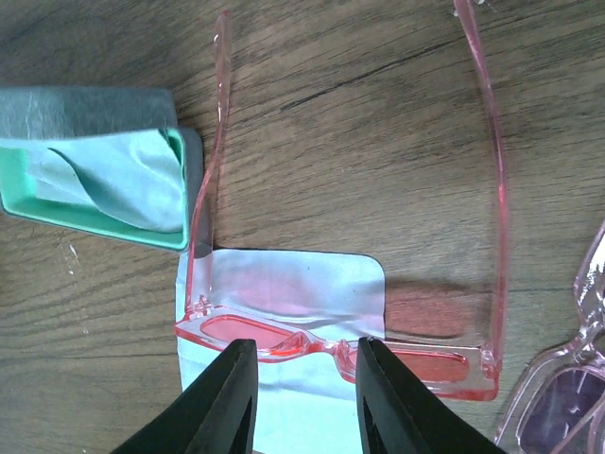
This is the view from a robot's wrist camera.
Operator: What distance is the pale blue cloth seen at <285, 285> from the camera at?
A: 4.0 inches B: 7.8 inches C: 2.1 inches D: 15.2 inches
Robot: B
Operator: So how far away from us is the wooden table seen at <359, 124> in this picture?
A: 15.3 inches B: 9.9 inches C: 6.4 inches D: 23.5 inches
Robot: C
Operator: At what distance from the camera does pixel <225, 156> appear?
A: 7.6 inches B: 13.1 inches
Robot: A
